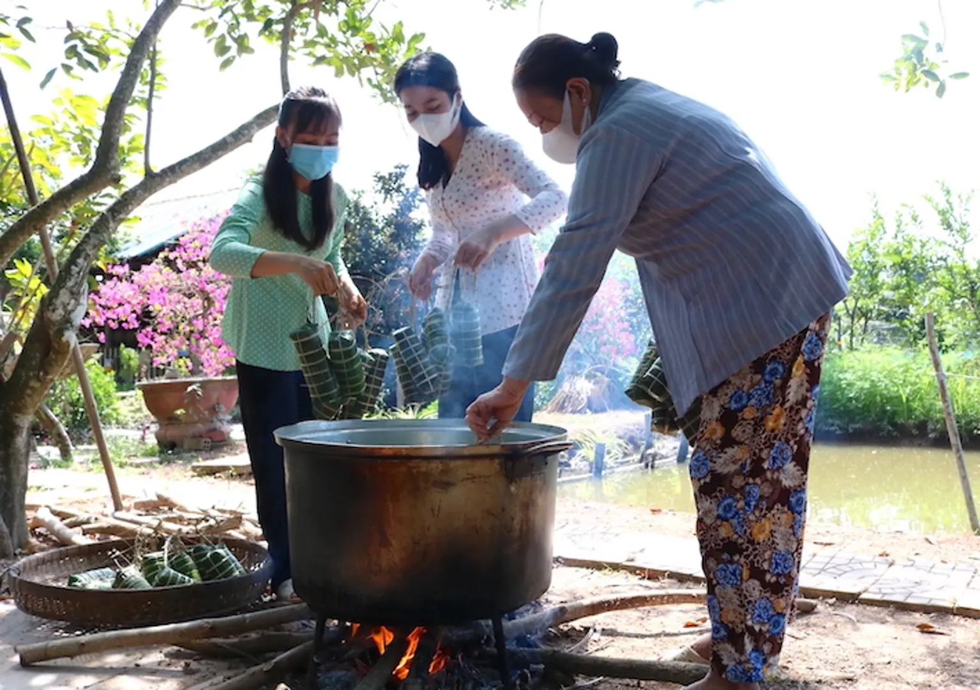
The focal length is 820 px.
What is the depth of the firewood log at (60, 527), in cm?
411.7
